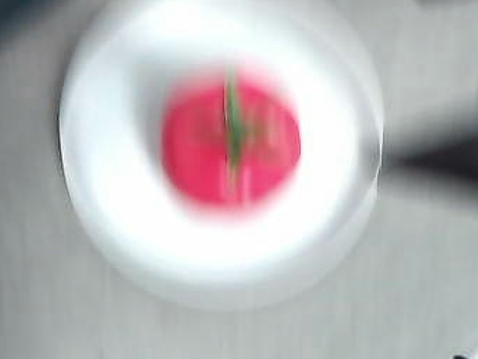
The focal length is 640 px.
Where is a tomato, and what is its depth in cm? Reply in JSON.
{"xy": [230, 131], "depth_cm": 35.1}
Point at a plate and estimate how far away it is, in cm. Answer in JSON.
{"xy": [202, 17], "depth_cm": 37.9}
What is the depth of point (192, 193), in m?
0.365
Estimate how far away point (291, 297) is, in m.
0.389
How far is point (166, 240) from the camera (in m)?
0.376
